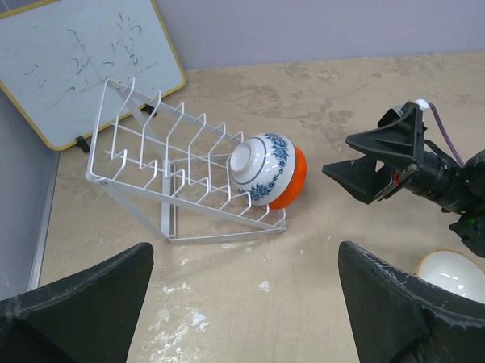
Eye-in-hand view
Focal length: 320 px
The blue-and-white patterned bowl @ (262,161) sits 0.306 meters from the gripper's fingertips.
